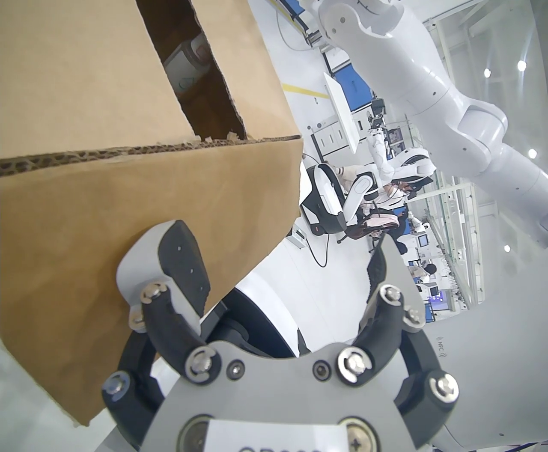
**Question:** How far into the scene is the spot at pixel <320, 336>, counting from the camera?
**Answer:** 1.79 metres

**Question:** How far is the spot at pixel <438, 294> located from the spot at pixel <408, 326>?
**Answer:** 6.72 metres

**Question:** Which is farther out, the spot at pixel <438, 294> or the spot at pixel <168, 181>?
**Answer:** The spot at pixel <438, 294>

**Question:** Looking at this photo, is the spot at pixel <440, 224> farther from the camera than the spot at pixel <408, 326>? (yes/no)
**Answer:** Yes

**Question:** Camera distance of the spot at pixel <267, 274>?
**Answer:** 1.42 metres

